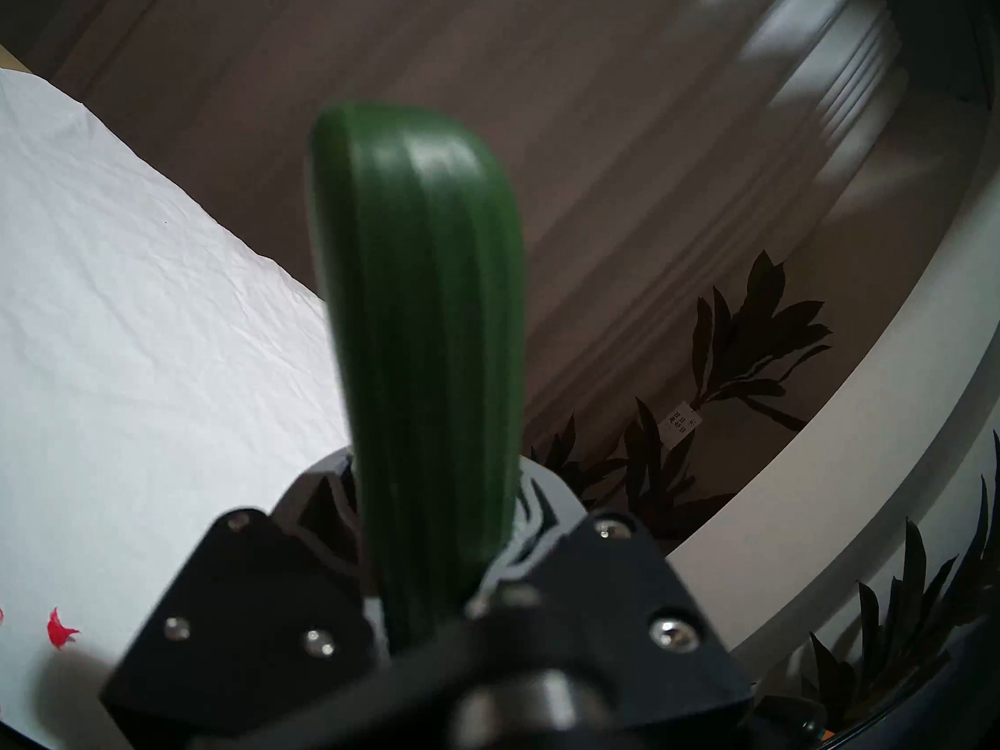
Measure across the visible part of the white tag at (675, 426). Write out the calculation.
Real size ≈ 12.4 cm
Opposite edges: (661, 441), (693, 410)
Size in pixels = sqrt((693 - 661)^2 + (441 - 410)^2) = 45 px
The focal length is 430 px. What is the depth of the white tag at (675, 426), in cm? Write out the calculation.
Depth = focal length * real size / size in pixels = 430 * 12.4 / 45 = 118.5 cm
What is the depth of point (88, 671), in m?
0.091
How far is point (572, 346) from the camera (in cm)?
131.2
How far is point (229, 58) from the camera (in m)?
0.816
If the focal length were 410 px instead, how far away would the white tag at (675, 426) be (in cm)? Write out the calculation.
Depth = focal length * real size / size in pixels = 410 * 12.4 / 45 = 113.0 cm
